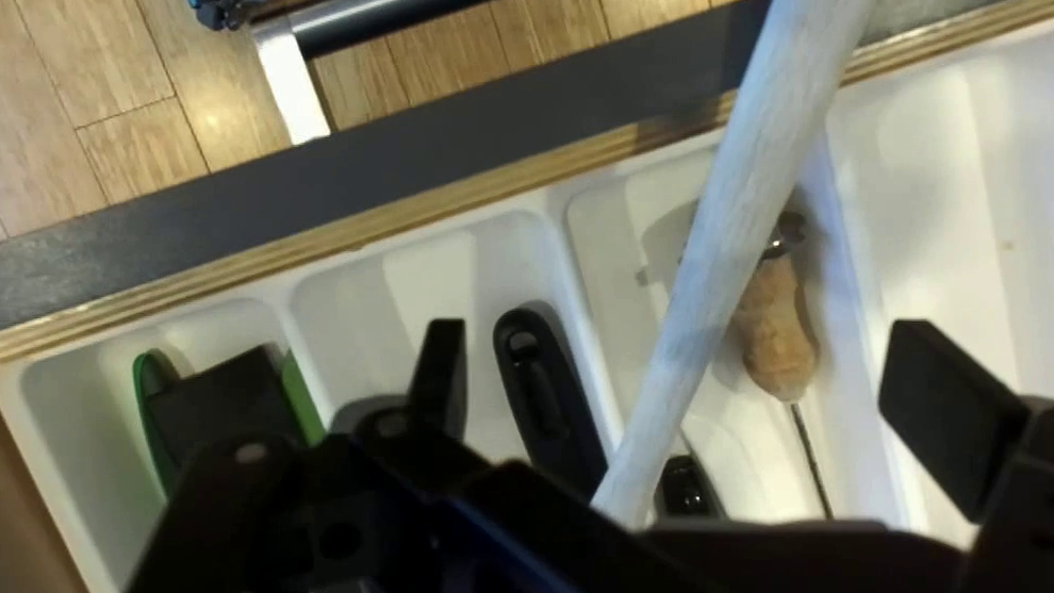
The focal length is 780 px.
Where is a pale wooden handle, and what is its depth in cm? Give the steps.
Position in the image: (767, 317)
Edge pixels: (743, 339), (803, 324)
Size in pixels = sqrt((803 - 743)**2 + (339 - 324)**2) = 62 px
True size ~ 2.3 cm
Depth = focal length * true size / size in pixels = 780 * 2.3 / 62 = 28.9 cm
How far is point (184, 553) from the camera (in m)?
0.089
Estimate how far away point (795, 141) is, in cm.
16.5
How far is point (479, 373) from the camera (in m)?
0.303
